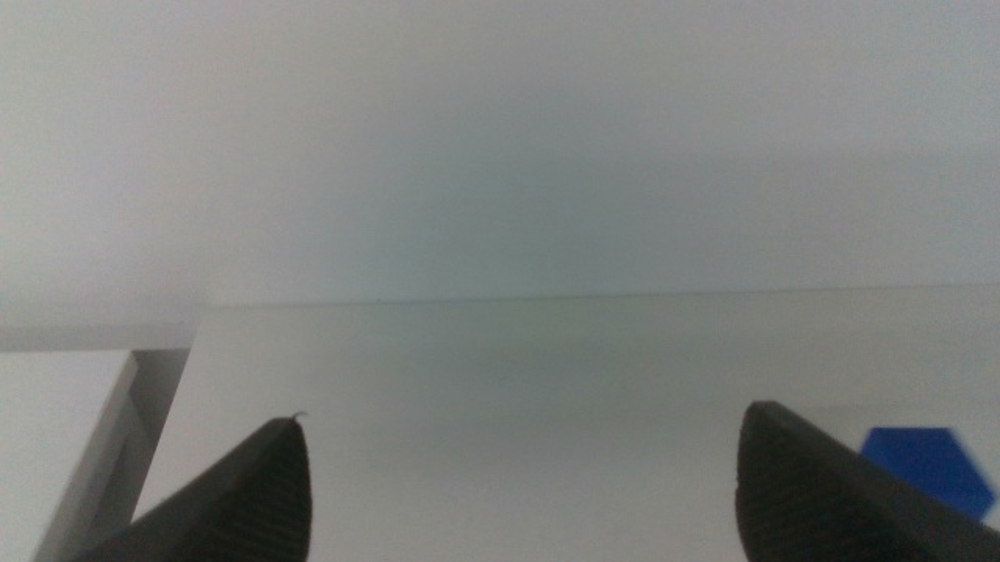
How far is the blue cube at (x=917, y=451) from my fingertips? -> My estimate: 39.8 cm.
